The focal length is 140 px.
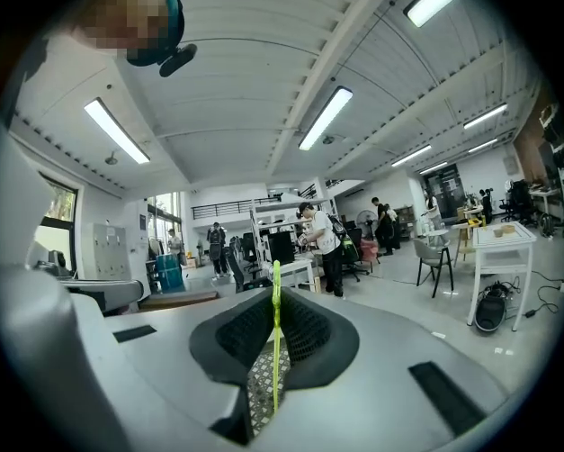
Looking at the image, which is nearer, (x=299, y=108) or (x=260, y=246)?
(x=299, y=108)

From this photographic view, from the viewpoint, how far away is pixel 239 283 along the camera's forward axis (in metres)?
1.870

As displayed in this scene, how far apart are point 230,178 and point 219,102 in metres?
1.945

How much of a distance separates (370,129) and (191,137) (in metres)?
3.304

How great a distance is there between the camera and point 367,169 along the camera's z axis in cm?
412.7

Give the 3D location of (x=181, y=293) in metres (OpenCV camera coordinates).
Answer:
(-2.364, 1.602, 2.579)

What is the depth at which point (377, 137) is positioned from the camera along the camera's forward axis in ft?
7.257

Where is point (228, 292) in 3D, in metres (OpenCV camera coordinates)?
(-1.253, 1.553, 2.873)

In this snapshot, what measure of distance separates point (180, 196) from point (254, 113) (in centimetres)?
753.6

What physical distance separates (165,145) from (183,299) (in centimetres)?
286.7

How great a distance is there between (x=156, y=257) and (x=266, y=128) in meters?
4.110

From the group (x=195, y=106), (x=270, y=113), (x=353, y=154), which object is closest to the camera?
(x=195, y=106)

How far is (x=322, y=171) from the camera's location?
12.763 ft

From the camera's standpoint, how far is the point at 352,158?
2991mm

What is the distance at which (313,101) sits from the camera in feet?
4.825

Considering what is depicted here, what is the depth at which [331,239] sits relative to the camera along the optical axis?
194.0 cm

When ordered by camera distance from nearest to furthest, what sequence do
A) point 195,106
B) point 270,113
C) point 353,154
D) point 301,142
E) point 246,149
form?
point 195,106, point 270,113, point 301,142, point 246,149, point 353,154

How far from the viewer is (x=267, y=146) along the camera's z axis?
2389 millimetres

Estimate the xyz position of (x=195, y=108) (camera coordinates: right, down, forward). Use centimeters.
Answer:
(-109.1, -148.3, 119.6)

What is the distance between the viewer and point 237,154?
2439 millimetres

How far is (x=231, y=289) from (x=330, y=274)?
7.439 ft

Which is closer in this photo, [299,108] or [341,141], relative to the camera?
[299,108]

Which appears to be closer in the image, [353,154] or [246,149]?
[246,149]
